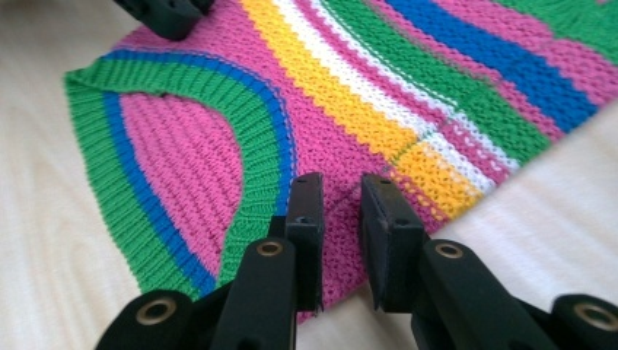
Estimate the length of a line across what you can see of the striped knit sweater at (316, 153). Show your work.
Actual span ≈ 17.6 cm
Edge pixels: (83, 153), (540, 153)
Span in pixels = 540 - 83 = 457 px
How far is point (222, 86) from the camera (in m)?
0.13
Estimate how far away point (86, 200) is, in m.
0.14
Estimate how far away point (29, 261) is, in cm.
13.6
